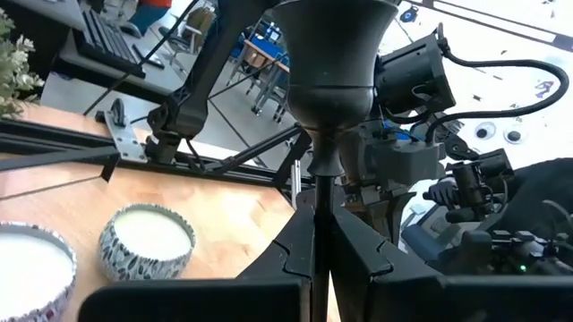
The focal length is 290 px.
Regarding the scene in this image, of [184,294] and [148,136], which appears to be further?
[148,136]

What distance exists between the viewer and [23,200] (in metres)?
0.209

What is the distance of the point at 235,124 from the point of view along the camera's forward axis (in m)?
3.989

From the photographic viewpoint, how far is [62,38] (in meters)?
0.652

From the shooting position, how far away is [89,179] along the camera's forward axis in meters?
0.282

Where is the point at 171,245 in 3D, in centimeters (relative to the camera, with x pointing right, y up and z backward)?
(-8.3, -5.8, -20.5)

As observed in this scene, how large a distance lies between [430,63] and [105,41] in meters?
0.835

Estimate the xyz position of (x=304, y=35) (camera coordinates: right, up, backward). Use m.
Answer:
(0.004, 0.035, -0.078)

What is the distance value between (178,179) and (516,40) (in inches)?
135.66

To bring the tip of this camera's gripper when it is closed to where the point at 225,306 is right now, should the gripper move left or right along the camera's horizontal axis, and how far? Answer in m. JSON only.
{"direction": "left", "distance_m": 0.018}

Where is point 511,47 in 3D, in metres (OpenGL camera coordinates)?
(2.153, 1.124, -2.769)

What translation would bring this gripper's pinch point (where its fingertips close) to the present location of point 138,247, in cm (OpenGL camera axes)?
(-10.8, -3.5, -7.8)

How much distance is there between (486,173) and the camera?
720 millimetres

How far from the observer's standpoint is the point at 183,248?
0.682 ft

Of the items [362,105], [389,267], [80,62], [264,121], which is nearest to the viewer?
[389,267]

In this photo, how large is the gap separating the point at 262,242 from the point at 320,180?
52.9 centimetres

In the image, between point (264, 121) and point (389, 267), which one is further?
point (264, 121)

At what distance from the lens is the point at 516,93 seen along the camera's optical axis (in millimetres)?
2452

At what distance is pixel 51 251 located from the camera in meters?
0.153

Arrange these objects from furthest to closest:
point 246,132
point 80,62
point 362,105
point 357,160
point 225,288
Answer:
1. point 246,132
2. point 80,62
3. point 357,160
4. point 362,105
5. point 225,288

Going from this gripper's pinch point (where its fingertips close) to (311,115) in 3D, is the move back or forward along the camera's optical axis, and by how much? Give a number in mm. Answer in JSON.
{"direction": "back", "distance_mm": 26}

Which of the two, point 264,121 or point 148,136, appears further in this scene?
point 264,121

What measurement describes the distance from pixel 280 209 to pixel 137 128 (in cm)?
39.4

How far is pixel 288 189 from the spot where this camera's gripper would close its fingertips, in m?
0.748

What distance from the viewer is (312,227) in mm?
84

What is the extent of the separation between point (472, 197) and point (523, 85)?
2376 millimetres

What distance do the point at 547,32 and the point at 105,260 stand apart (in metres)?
3.681
